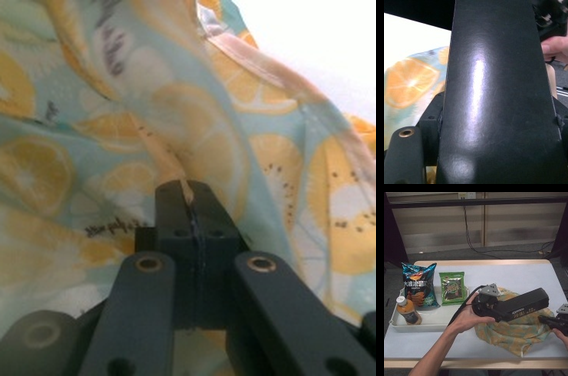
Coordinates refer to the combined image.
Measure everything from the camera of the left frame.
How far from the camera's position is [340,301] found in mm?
130

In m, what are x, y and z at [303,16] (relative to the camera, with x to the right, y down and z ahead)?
(0.093, -0.141, 0.289)

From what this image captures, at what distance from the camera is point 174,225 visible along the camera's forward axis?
3.36 inches

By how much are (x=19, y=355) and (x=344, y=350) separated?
48mm

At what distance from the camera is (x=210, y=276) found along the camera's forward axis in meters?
0.081

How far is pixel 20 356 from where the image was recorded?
0.159ft

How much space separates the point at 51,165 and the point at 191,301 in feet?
0.345

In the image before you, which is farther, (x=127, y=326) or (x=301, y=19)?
(x=301, y=19)

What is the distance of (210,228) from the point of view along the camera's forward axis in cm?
8.4

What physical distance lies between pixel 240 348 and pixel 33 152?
0.418ft

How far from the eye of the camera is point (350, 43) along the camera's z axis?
0.266m

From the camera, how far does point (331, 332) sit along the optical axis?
5.4cm

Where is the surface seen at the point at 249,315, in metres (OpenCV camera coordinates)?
(0.011, 0.024, 0.065)

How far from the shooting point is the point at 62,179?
0.152 metres

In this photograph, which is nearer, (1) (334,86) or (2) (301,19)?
(1) (334,86)

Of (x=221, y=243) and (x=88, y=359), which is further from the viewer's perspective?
(x=221, y=243)

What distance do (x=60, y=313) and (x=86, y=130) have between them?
0.116 m

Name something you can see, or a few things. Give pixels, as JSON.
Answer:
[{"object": "bag", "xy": [10, 171]}]
